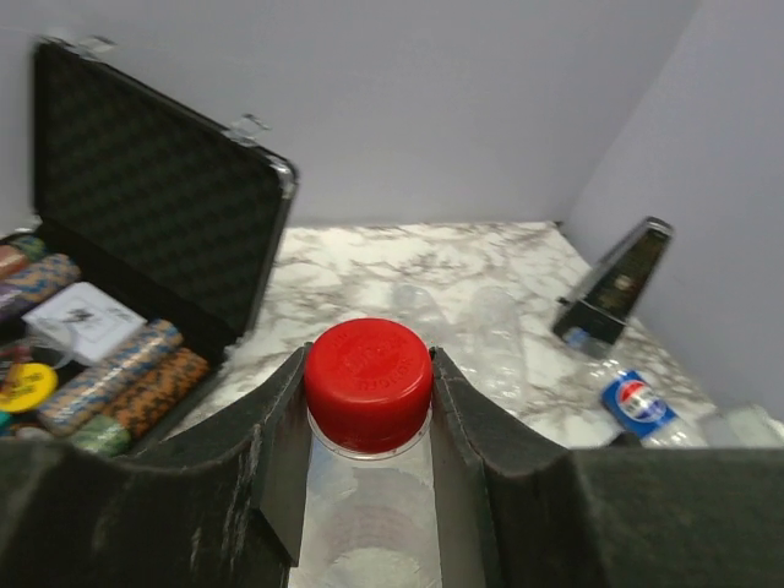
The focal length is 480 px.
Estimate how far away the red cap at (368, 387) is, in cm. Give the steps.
True size ~ 3.5 cm
Opposite edges: (368, 319), (368, 452)
Apparent size = 452 - 319 = 133 px
Distance = focal length * true size / apparent size = 480 * 3.5 / 133 = 12.6 cm
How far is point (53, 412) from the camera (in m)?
0.402
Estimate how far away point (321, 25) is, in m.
0.548
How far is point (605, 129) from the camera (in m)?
0.851
